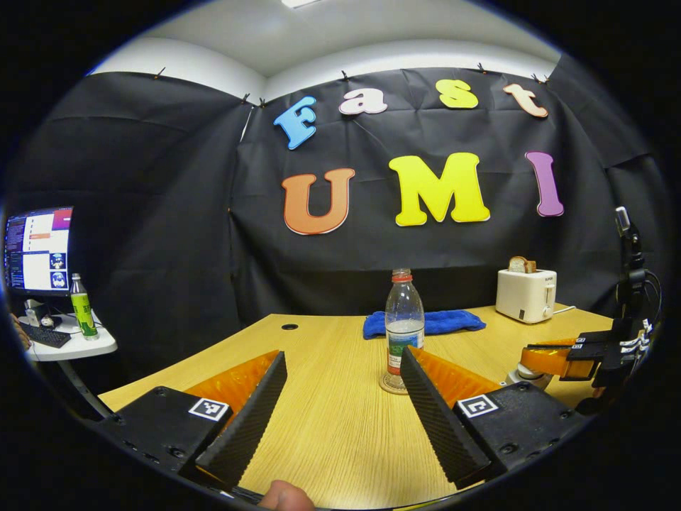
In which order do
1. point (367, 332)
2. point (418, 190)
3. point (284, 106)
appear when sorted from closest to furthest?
point (367, 332), point (418, 190), point (284, 106)

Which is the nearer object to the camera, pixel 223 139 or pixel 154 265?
pixel 154 265

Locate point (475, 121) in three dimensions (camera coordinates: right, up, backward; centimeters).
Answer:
(57.6, 66.8, -68.3)

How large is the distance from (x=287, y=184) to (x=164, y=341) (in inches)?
34.55

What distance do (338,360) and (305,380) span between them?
99 mm

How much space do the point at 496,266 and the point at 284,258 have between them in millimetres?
795

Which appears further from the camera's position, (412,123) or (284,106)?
(284,106)

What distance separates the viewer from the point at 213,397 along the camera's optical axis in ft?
0.238

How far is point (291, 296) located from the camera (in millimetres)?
868

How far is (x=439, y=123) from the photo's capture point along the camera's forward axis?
721mm

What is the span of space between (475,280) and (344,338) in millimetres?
501

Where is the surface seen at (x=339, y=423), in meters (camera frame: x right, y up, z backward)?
(-0.003, -0.258, -0.228)

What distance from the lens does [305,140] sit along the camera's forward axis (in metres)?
0.914

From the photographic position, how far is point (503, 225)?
653 millimetres

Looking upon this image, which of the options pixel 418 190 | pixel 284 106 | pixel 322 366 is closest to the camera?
pixel 322 366

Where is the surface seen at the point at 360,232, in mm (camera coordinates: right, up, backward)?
(69, 93, -798)

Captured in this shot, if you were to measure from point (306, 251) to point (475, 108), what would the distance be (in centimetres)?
106.0

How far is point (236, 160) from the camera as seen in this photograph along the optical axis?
983 millimetres

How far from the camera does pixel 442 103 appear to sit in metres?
0.709

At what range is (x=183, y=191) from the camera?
0.735 meters

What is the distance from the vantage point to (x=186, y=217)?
29.59 inches

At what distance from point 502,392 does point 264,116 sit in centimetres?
143.4

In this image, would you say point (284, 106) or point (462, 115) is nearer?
point (462, 115)
